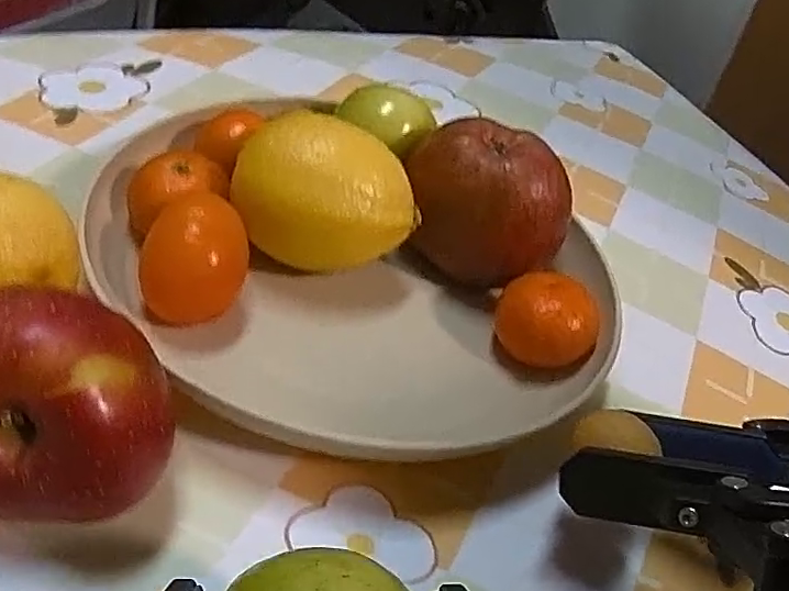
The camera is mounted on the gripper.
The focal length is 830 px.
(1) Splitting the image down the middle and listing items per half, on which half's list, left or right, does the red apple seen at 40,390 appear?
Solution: Left.
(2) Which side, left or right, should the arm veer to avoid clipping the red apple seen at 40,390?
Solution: Right.
